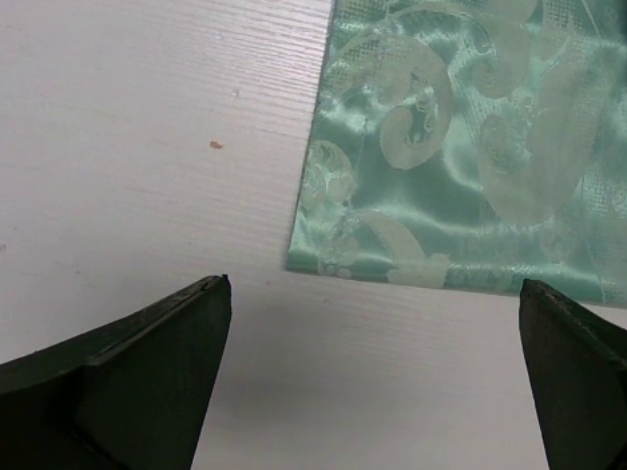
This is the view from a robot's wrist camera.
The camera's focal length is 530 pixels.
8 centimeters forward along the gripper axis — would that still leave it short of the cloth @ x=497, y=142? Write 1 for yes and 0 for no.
1

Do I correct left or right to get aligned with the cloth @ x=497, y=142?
right

